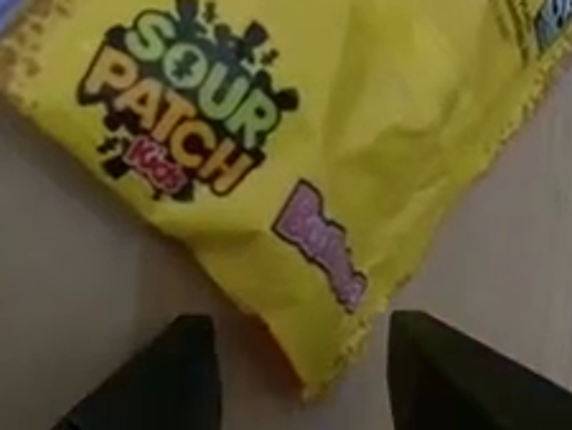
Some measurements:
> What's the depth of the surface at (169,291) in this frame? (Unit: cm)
10.3
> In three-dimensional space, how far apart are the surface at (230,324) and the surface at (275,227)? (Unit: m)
0.018
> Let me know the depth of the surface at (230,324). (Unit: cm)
10.8
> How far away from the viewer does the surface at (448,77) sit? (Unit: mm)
110
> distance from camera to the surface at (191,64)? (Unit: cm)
9.1
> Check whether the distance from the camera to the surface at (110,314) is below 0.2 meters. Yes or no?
yes
